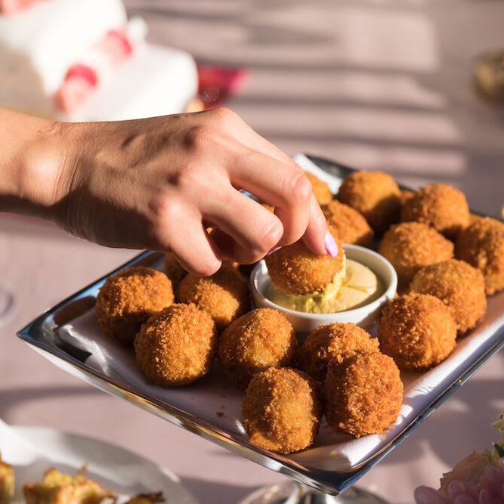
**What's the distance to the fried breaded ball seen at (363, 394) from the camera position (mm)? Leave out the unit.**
547

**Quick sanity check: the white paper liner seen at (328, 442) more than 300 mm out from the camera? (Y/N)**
Y.

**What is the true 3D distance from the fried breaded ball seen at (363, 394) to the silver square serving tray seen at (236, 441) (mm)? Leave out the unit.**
63

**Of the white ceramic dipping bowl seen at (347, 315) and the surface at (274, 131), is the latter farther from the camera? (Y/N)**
Y.

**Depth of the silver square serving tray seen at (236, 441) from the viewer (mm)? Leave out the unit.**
538

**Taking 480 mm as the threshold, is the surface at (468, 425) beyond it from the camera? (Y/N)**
Y.

